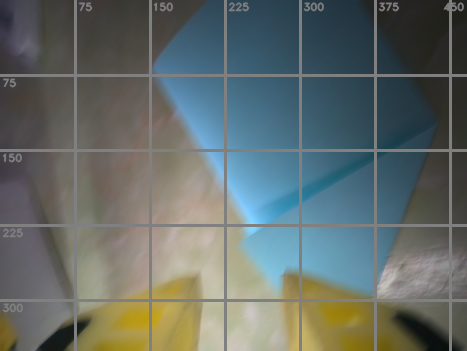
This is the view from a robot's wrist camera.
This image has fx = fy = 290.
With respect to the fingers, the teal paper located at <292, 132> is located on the right.
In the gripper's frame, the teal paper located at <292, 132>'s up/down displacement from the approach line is 1.3 in up.
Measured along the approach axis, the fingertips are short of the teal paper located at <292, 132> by 2.7 in.
